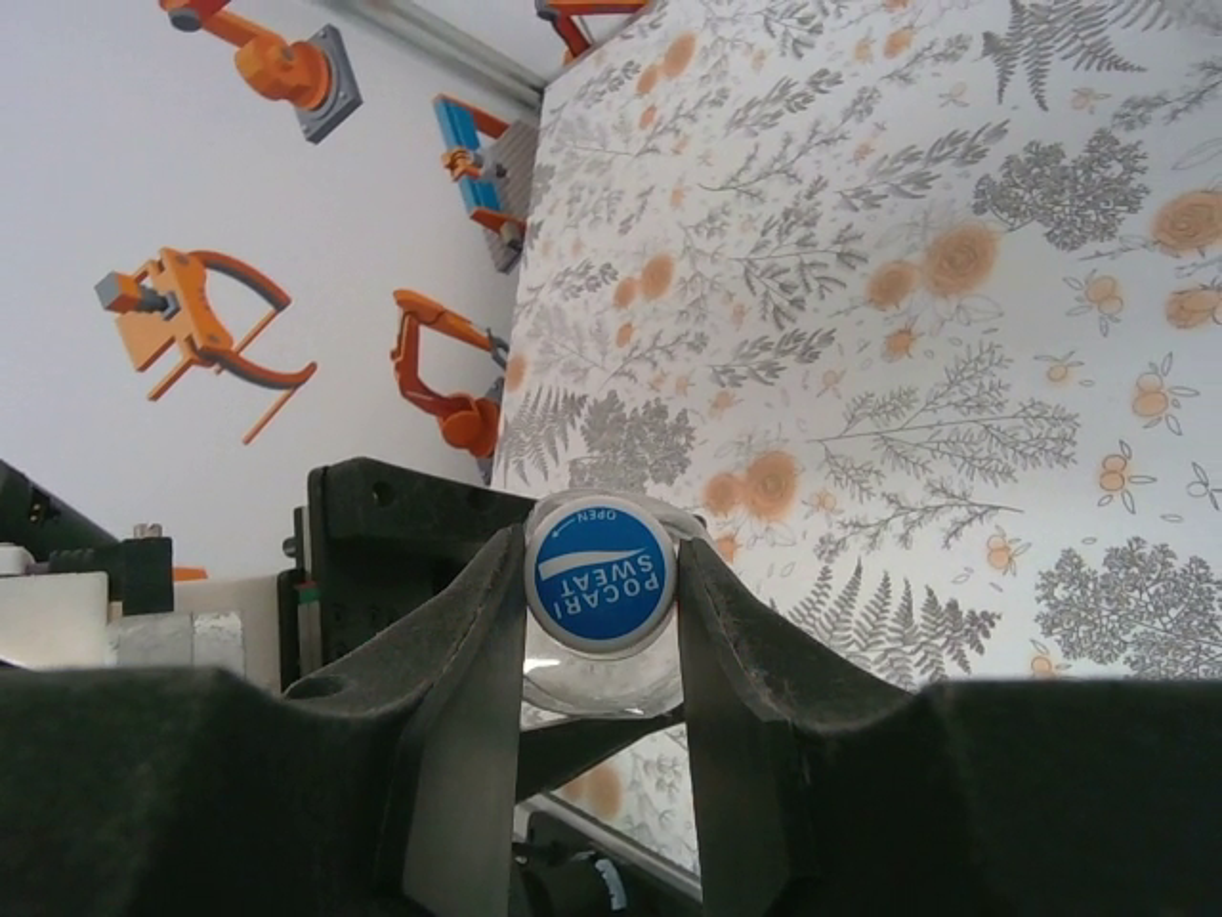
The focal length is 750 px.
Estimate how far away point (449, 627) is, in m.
0.095
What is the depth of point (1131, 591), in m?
0.322
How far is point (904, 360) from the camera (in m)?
0.428
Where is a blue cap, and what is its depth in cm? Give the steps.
Position in the image: (600, 554)
Opposite edges: (595, 654), (605, 498)
Size in pixels = sqrt((605 - 595)**2 + (654 - 498)**2) = 156 px
Real size ~ 2.7 cm
Depth = focal length * real size / size in pixels = 750 * 2.7 / 156 = 13.0 cm
